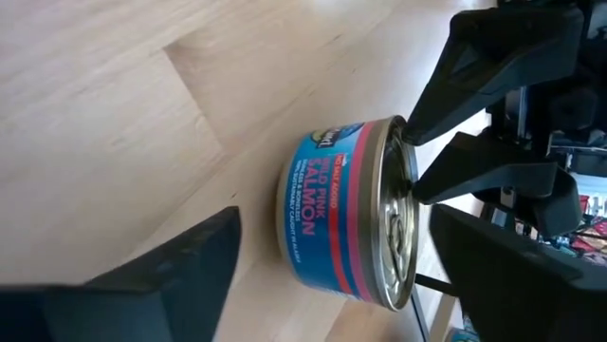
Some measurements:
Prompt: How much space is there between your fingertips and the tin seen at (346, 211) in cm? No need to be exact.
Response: 1 cm

